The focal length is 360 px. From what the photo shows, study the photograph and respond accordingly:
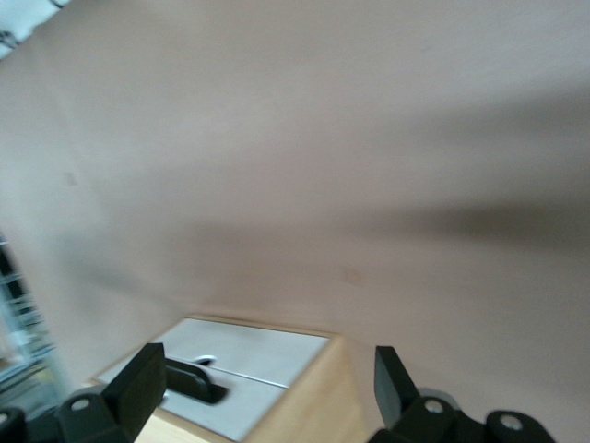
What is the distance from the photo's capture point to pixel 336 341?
48.3 centimetres

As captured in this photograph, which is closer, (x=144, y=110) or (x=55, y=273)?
(x=144, y=110)

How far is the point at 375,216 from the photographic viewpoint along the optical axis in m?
0.401

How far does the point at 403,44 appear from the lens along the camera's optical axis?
326 mm

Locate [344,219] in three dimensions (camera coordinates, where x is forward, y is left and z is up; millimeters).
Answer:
(427, -56, 4)

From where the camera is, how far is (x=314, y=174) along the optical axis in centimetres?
42.9

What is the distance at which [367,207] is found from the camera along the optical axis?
0.404 m

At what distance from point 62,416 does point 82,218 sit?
87.5 cm

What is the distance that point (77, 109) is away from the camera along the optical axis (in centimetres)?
69.2

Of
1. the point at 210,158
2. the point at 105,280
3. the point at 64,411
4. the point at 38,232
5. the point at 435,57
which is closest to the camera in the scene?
the point at 64,411

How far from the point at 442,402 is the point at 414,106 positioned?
29.4 centimetres

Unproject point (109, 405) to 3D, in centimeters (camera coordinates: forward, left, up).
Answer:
(11.1, 5.9, -5.7)

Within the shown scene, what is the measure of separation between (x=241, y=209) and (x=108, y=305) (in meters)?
0.633

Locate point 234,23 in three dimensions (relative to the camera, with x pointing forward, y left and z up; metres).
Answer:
(0.422, 0.075, 0.237)

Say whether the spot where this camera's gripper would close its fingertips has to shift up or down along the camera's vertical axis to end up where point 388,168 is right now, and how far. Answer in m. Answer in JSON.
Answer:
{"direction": "up", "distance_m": 0.117}

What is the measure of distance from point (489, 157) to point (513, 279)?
0.120 meters

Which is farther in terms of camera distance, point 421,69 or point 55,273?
point 55,273

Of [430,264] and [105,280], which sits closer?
[430,264]

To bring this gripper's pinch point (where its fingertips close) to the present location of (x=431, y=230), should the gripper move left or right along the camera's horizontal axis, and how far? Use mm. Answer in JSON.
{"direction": "right", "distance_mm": 151}

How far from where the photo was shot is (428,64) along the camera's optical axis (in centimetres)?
32.0

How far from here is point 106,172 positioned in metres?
0.711

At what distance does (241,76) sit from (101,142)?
0.392 metres

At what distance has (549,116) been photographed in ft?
0.927

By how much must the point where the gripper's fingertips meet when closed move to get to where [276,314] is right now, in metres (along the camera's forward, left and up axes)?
(0.392, 0.022, -0.082)

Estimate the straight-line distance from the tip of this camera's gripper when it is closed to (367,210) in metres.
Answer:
0.268

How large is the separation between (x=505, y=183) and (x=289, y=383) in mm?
313

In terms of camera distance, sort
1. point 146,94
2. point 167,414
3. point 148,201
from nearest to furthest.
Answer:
1. point 167,414
2. point 146,94
3. point 148,201
